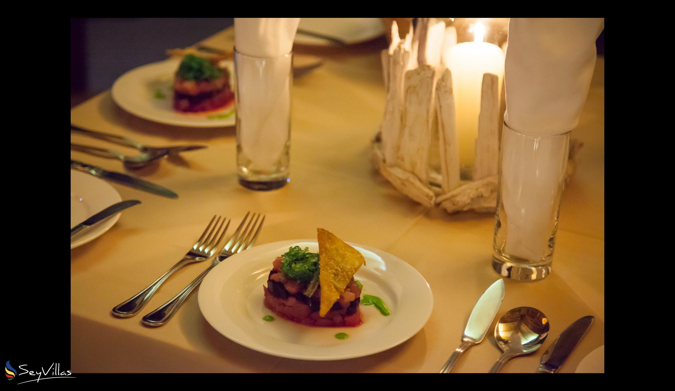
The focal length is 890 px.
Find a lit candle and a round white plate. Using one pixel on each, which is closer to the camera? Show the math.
Lit candle: at (470, 88), depth ≈ 107.8 cm
Round white plate: at (302, 341), depth ≈ 86.3 cm
Depths: 86.3 < 107.8
Answer: round white plate
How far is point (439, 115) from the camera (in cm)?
107.2
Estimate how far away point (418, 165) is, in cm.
111.2
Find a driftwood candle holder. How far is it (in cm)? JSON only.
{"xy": [436, 125], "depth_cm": 110.7}
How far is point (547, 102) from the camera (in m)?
0.89
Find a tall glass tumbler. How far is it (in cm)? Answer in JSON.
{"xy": [528, 203], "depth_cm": 93.9}
